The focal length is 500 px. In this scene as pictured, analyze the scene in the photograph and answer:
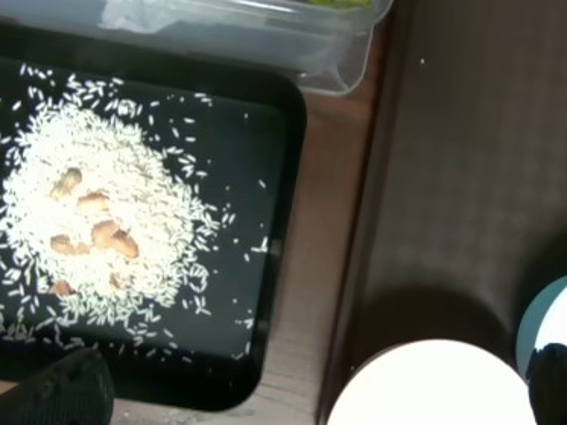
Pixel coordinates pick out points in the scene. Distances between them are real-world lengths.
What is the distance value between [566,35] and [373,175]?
163 mm

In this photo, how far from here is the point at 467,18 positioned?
315mm

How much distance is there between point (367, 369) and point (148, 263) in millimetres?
144

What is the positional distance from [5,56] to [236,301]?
20.8 centimetres

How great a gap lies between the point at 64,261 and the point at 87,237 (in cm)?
2.0

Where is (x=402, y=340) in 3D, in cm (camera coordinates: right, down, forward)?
(7.4, 7.9, 30.4)

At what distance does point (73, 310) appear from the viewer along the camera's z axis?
305mm

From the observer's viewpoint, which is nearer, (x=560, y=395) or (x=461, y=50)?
(x=560, y=395)

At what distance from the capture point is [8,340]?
30.5 centimetres

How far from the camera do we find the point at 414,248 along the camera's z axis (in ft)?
1.008

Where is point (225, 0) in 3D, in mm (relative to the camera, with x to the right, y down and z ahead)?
(-25, -92, 214)

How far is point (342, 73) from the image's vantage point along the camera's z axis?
310mm

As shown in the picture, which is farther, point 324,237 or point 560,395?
point 324,237

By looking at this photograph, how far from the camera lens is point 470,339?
304 mm

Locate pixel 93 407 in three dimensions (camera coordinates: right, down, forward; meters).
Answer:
(-0.035, 0.037, 0.096)

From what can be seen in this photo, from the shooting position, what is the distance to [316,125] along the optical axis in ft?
1.023

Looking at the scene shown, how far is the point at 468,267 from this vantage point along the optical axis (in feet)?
1.004

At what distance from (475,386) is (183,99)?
0.806ft

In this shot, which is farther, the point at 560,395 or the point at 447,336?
the point at 447,336

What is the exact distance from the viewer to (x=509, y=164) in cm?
31.0

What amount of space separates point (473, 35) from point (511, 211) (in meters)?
0.119
